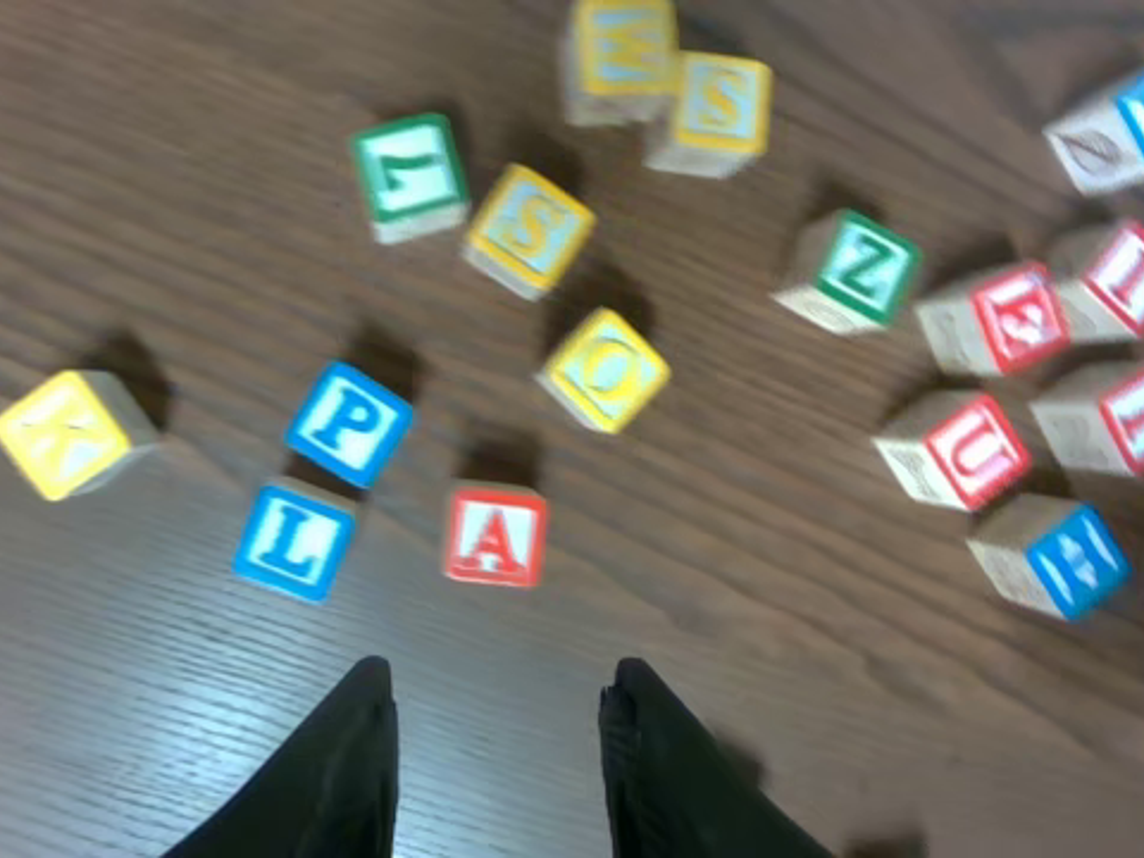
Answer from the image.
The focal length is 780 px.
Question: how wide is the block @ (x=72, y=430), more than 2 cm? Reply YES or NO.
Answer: YES

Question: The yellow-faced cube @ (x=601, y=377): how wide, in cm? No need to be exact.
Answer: About 3 cm

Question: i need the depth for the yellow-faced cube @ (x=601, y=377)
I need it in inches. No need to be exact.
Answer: About 10 in

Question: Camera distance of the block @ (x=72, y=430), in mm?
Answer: About 234 mm

